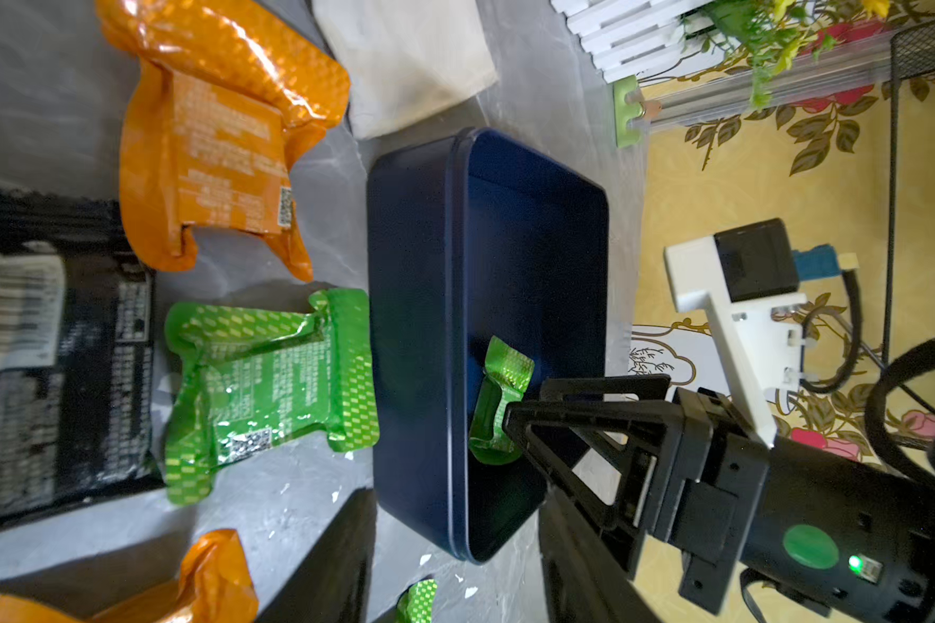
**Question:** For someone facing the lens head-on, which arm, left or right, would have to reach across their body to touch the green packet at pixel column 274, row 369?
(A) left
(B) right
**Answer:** (A) left

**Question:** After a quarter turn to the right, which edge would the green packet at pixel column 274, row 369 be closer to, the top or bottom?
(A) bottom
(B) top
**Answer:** (B) top

